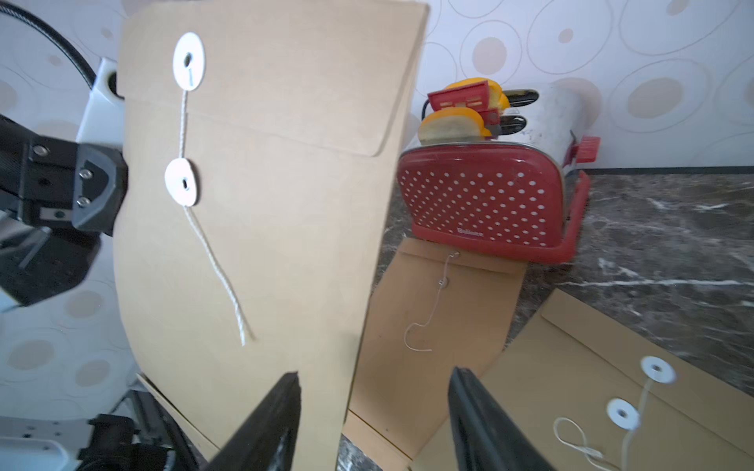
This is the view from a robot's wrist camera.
In the photo, the red dotted toaster at column 481, row 199 is found to the right of the gripper.
Along the tool axis, the red dotted toaster at column 481, row 199 sits beyond the tool tip by 29 cm.
